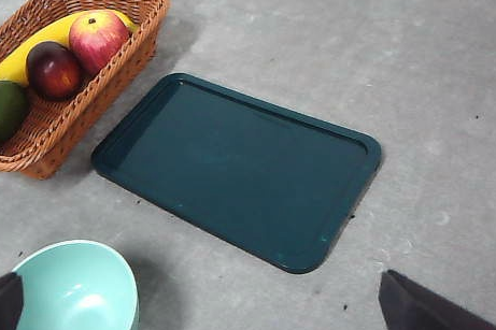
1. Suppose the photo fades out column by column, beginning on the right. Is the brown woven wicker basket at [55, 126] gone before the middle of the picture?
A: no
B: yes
A
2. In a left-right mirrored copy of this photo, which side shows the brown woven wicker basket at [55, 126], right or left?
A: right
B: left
A
